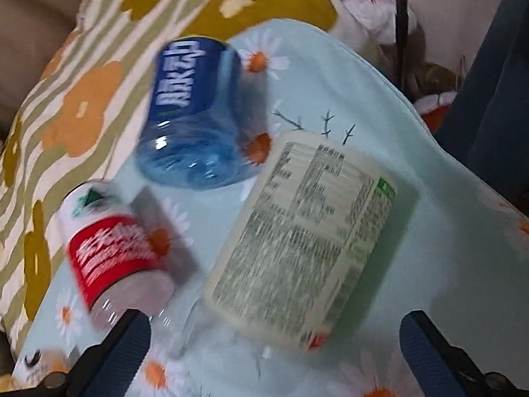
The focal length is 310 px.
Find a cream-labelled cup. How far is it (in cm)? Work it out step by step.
Location: (302, 241)
Edges: (255, 338), (346, 147)
Size in the image = √((346 − 255)² + (338 − 147)²) = 212 px
Real size ≈ 8.3 cm
Distance from the camera = focal length × real size ÷ size in the image = 310 × 8.3 ÷ 212 = 12.1 cm
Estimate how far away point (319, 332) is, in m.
0.124
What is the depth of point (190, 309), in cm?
20.0
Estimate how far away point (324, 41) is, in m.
0.167
